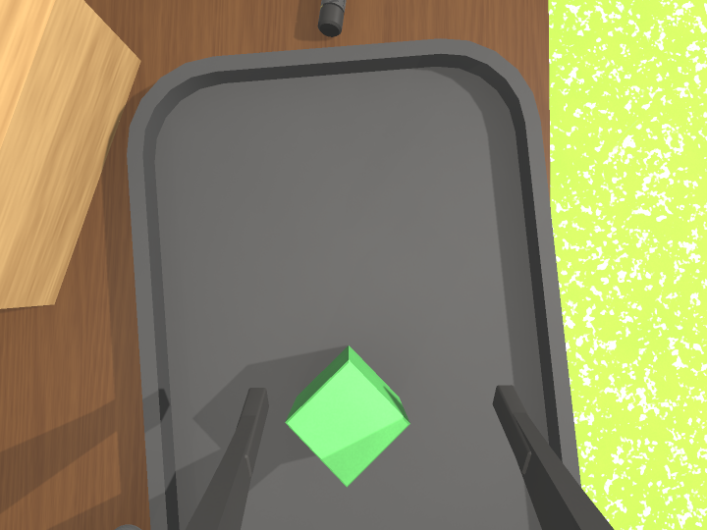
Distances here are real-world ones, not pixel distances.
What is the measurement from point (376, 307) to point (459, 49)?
123 mm

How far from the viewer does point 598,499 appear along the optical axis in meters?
0.174

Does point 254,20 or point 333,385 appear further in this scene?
point 254,20

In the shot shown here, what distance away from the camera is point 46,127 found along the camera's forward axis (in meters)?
0.142

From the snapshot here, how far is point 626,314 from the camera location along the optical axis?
0.177 metres

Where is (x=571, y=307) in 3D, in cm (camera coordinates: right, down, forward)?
(10.3, 2.0, 17.7)

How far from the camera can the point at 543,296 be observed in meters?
0.165

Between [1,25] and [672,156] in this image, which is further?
[672,156]

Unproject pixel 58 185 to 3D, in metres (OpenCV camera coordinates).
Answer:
(-0.123, -0.033, 0.156)

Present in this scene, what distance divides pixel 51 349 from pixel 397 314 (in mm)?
161

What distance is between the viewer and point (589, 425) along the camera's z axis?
17.5cm

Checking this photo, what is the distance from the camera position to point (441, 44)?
168 millimetres

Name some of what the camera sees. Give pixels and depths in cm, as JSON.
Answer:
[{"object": "tray", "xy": [339, 253], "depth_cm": 17.4}, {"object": "block", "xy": [348, 415], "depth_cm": 13.8}]

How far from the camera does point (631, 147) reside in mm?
181

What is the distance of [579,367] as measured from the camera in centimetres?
17.6

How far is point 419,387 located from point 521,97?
0.456 feet

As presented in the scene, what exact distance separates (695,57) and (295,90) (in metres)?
0.197
